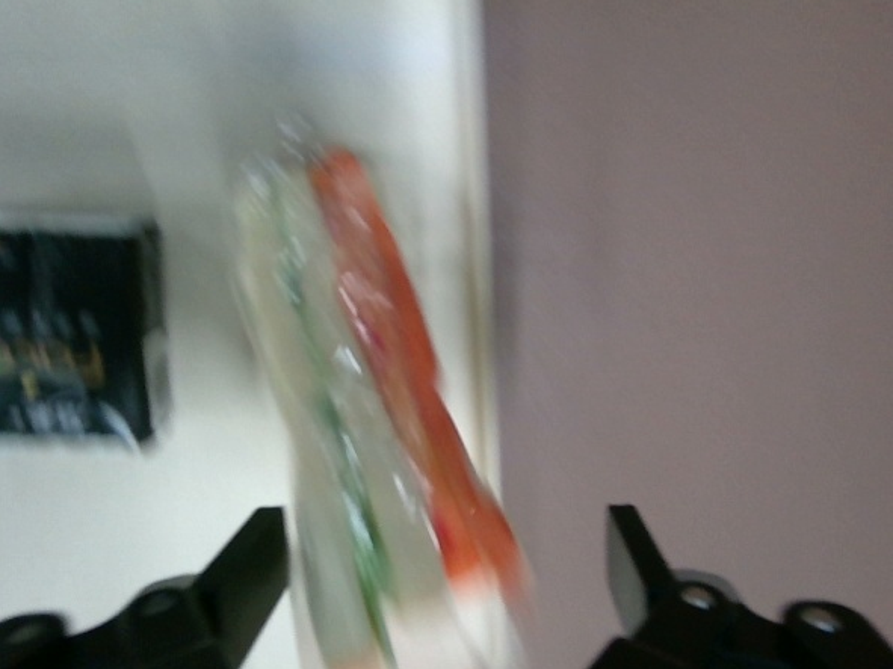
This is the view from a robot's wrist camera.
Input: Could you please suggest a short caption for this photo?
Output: Blurry view of plastic-wrapped items
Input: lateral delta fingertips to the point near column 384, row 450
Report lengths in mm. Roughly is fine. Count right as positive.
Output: -19
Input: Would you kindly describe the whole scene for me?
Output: A blurry, clear-wrapped bundle with orange-red, pale and green parts is in the middle of the view. A dark package with some lettering is on the left against a whitish surface, and a plain mauve-grey surface fills the right. Two black gripper fingers reach in from the bottom corners.
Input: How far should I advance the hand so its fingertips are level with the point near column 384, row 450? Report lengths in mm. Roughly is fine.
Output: 9
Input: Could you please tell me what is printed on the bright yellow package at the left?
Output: The package at the left is actually black or very dark, and its printing is too blurry to read.
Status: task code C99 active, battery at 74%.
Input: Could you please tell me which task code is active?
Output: C99
